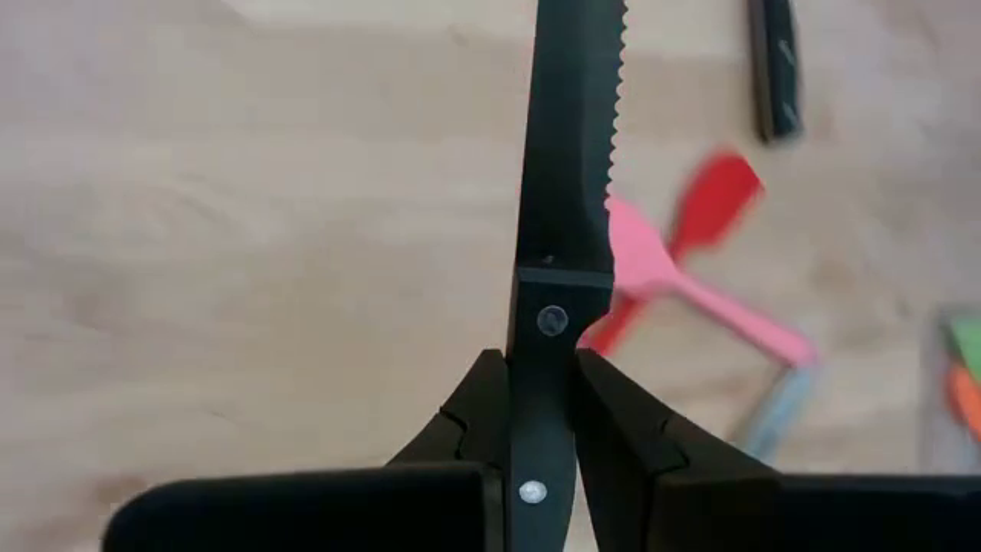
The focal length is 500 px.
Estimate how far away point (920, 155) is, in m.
0.352
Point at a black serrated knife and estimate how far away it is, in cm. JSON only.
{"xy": [563, 259], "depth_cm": 10.0}
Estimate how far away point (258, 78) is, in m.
0.201
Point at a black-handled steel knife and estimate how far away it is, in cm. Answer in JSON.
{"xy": [774, 59], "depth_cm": 28.3}
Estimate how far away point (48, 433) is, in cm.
18.0
